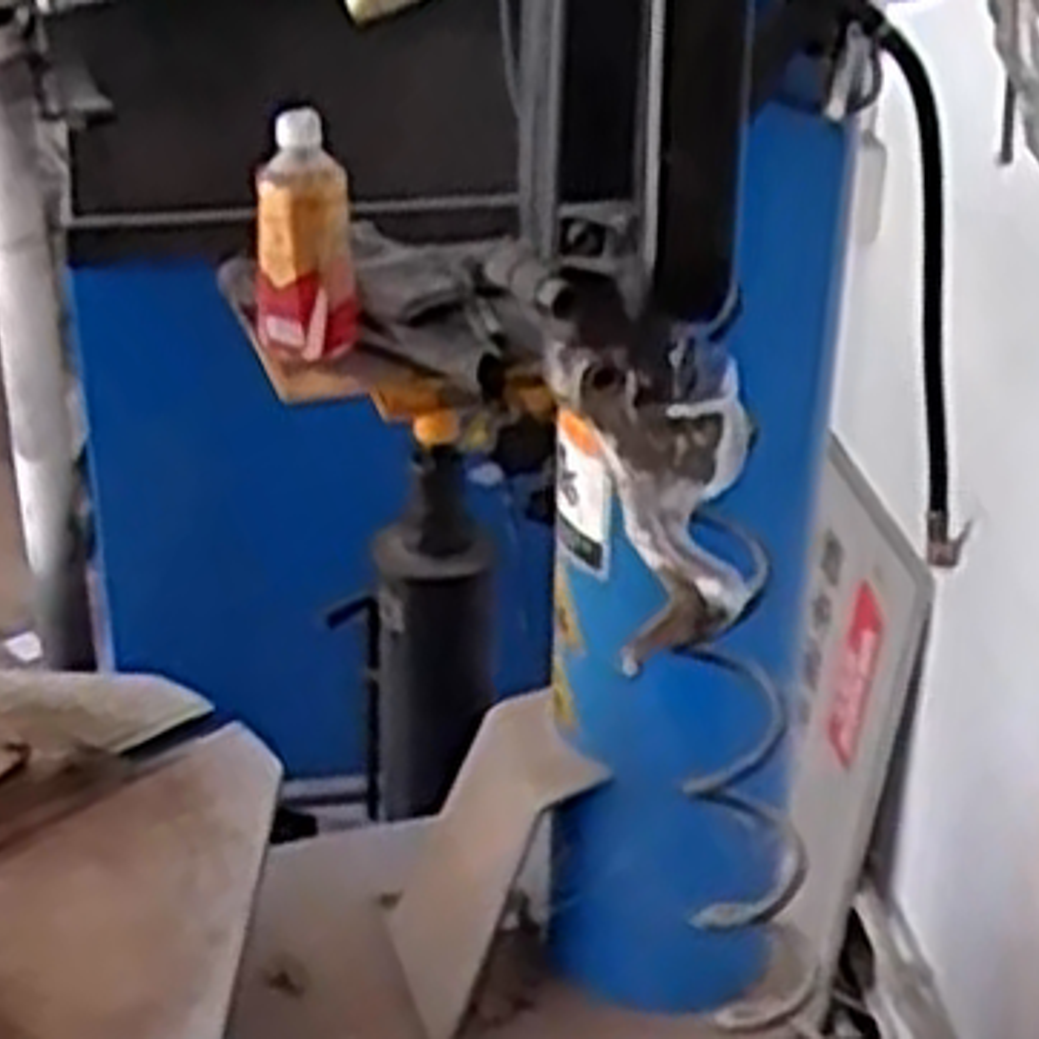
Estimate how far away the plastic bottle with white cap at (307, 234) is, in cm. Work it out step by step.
Endpoints: (307, 105), (307, 362)
Physical span: about 19.0 cm
Span in the image = 362 - 105 = 257 px
Focal length: about 1900 px
Depth = focal length * physical span / span in the image = 1900 * 19.0 / 257 = 140.5 cm
